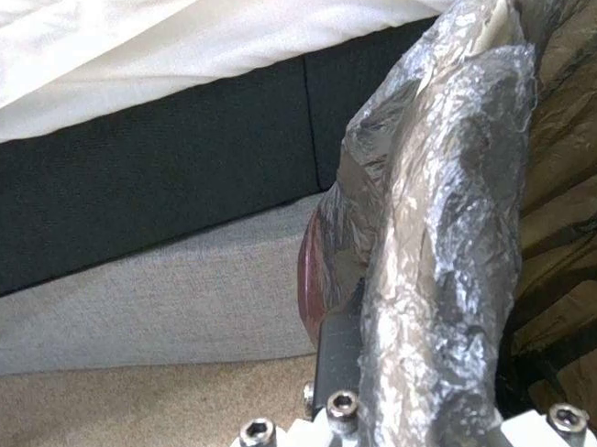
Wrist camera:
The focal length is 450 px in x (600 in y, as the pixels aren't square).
Please report the distance between the lens and the spot at pixel [125, 290]. No need to be exact.
Answer: approx. 521 mm
For this photo, is the spot at pixel [121, 368] or the spot at pixel [259, 186] closer to the camera?
Answer: the spot at pixel [259, 186]
i need the depth for the spot at pixel [304, 179]
No need to be exact.
Answer: approx. 477 mm
please estimate depth for the spot at pixel [220, 120]
No need to be exact.
Answer: approx. 429 mm
Depth of the spot at pixel [160, 209] from the viewer? No need to be exact.
Answer: approx. 474 mm
Camera-to-spot at pixel [232, 183] range? No need to be exact.
Answer: approx. 469 mm
